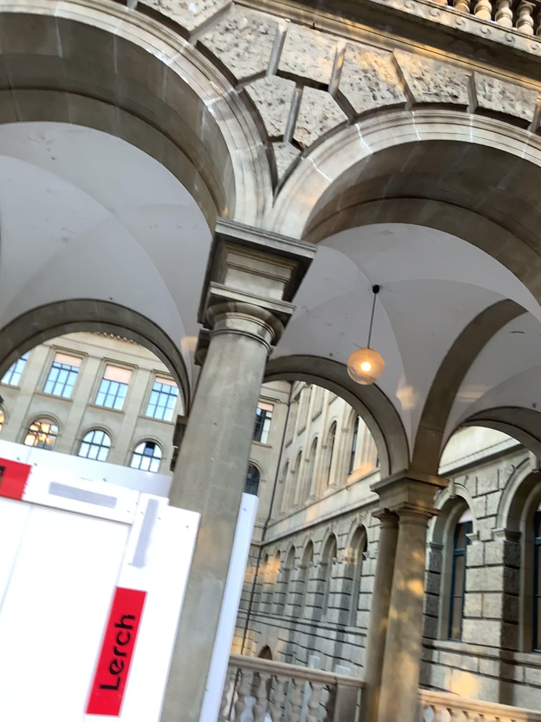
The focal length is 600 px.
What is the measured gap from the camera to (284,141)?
155 inches

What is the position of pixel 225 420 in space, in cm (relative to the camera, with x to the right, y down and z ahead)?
(-23, 35, 319)

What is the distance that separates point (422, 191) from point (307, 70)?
4.45 ft

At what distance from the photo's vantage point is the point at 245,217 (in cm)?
367

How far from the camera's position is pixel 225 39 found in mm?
4109

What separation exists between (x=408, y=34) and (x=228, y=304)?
106 inches

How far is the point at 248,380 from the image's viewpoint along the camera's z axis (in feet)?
10.7

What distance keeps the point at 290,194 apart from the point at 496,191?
1819mm

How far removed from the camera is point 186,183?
4.80m

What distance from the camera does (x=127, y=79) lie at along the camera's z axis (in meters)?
4.33

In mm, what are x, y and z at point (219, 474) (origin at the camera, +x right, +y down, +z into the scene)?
(-258, 623, 3113)

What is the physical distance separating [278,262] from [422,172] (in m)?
1.72

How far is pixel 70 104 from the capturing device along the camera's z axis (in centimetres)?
473

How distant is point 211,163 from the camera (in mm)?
4457

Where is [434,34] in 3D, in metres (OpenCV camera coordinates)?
(1.24, -2.41, 4.53)

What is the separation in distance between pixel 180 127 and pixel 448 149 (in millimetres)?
1962

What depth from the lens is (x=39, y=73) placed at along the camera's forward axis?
14.5 feet
